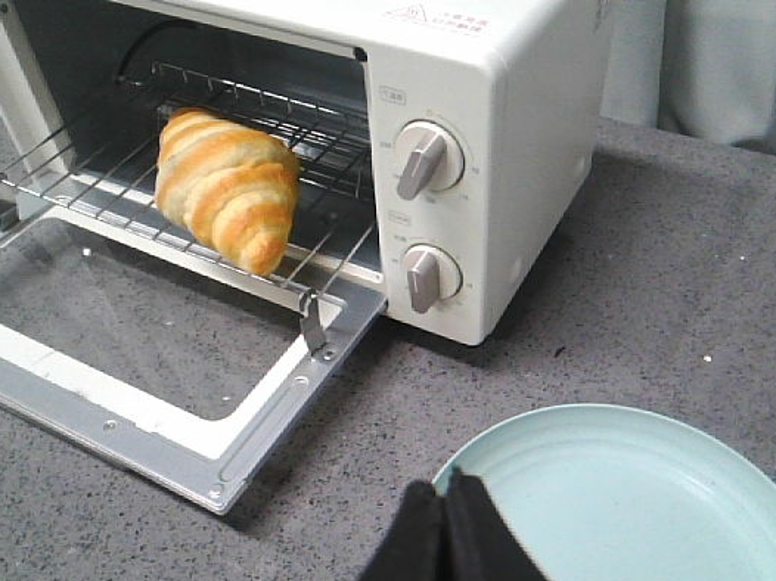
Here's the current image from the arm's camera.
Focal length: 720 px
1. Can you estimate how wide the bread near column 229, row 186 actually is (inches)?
3.2
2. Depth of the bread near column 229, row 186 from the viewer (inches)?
15.5
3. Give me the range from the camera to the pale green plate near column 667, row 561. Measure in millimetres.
359
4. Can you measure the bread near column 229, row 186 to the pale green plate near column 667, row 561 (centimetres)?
30.0
